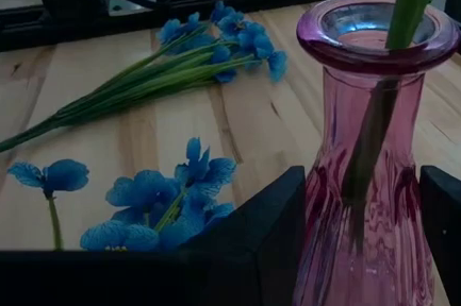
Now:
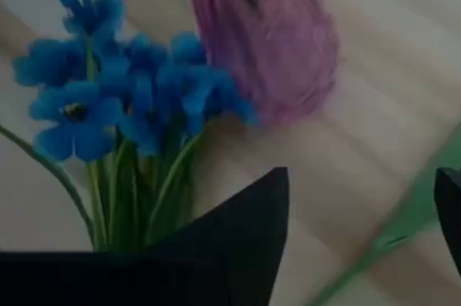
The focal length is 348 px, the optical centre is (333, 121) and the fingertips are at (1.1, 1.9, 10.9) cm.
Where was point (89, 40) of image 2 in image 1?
[185, 190]
